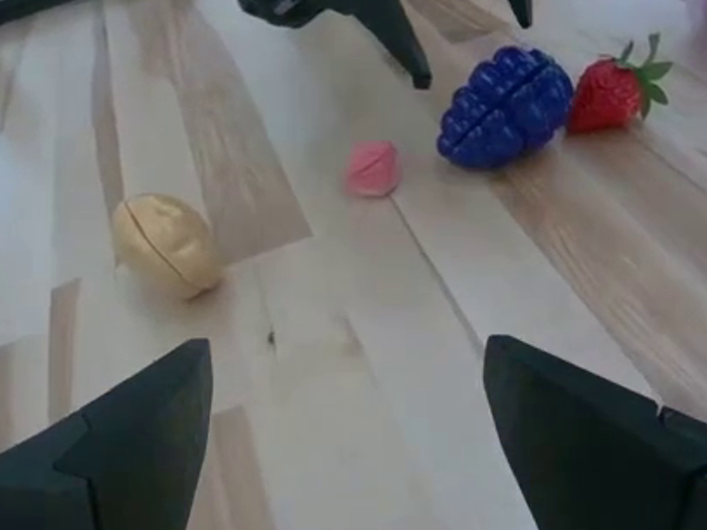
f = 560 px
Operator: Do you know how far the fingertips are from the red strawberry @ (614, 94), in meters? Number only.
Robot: 0.232
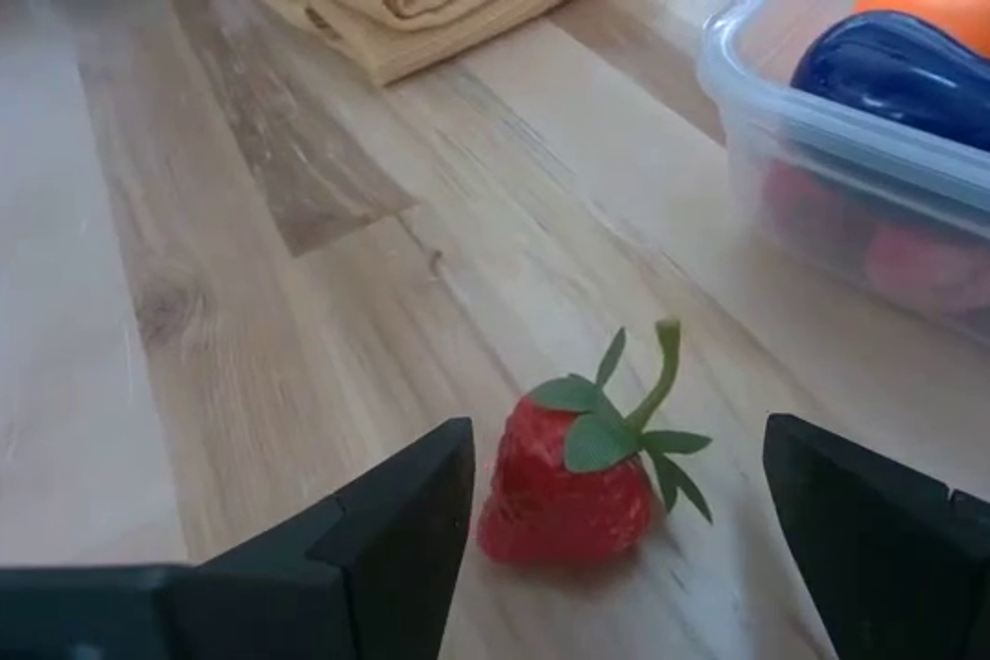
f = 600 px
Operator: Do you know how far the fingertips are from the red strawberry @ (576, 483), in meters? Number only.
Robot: 0.014
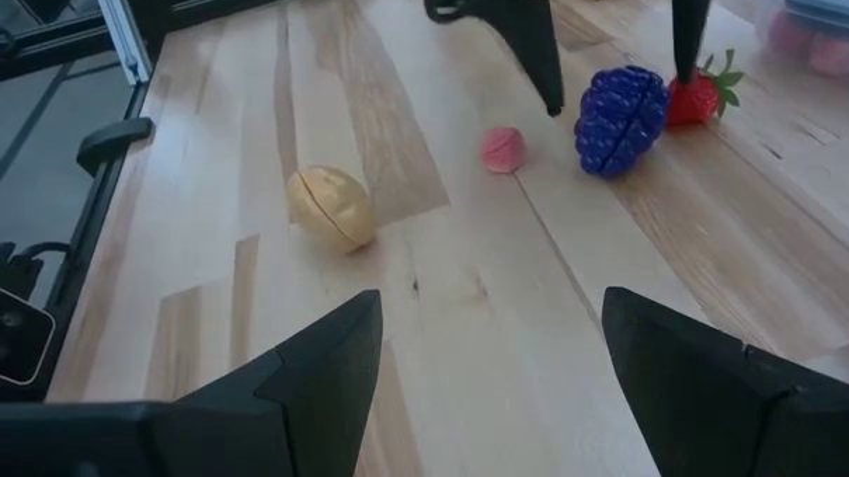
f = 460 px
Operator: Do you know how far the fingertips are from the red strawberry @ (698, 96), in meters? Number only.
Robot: 0.230
